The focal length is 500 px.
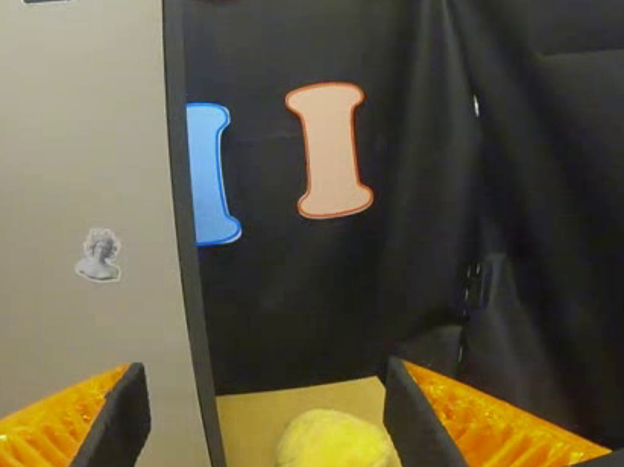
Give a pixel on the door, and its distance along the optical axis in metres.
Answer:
[3,172], 0.298 metres

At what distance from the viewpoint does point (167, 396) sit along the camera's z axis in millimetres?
380

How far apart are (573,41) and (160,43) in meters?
0.725

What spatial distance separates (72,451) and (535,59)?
0.945 metres

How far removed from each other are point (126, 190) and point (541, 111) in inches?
30.37

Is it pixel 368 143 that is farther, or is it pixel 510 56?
pixel 368 143

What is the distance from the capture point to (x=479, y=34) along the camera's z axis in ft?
2.976

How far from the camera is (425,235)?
1042mm

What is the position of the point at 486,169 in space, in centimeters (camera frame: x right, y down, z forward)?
(37.7, -14.6, 98.7)

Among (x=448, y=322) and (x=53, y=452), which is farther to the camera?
(x=448, y=322)

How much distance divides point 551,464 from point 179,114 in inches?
13.17

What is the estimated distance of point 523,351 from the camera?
0.941 m

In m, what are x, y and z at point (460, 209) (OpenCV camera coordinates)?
(0.323, -0.050, 1.017)

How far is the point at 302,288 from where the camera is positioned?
40.21 inches

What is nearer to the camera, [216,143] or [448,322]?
[216,143]

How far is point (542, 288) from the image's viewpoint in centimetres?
88.5

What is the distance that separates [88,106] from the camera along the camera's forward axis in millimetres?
313

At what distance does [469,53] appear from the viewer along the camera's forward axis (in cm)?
94.8
